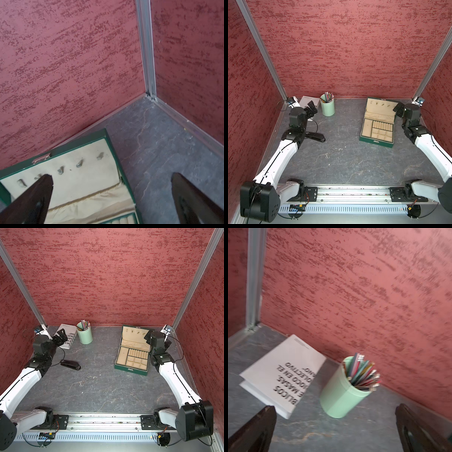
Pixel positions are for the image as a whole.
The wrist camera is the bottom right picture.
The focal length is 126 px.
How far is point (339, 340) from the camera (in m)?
0.526
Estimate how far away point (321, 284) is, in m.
0.417
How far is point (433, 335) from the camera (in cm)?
43.5
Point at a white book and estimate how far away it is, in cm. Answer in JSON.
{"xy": [283, 375], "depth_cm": 36.0}
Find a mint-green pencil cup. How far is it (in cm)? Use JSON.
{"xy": [341, 398], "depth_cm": 32.7}
